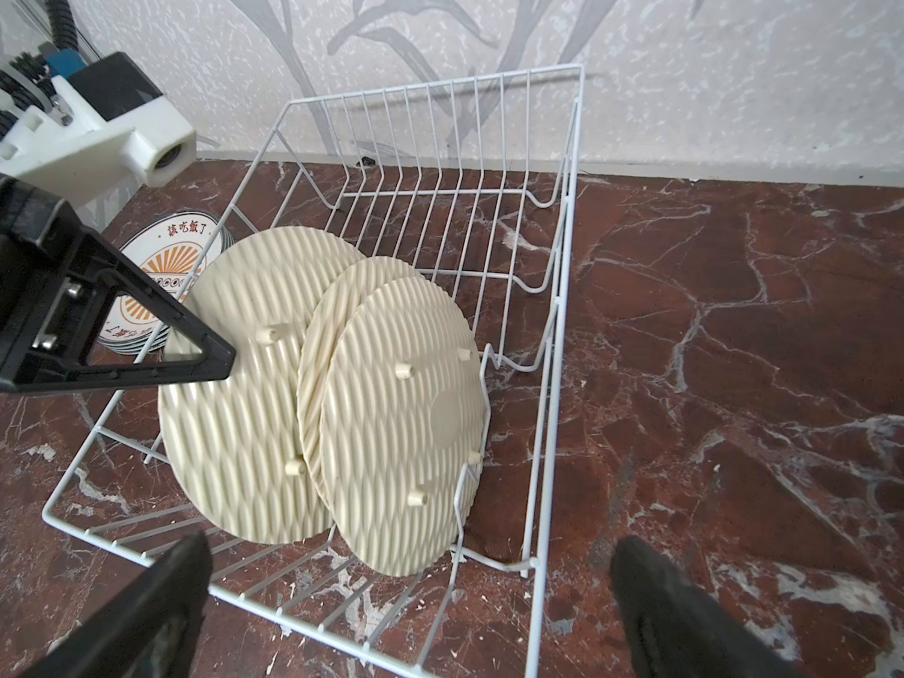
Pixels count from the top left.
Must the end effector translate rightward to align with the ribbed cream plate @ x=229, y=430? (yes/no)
No

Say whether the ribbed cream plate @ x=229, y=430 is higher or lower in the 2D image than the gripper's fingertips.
Higher

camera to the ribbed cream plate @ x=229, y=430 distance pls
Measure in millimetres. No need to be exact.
Approx. 203 mm

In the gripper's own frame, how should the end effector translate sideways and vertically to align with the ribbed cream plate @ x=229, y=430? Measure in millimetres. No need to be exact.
90 mm to the left and 48 mm down

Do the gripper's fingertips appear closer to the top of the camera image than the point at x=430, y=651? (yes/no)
Yes

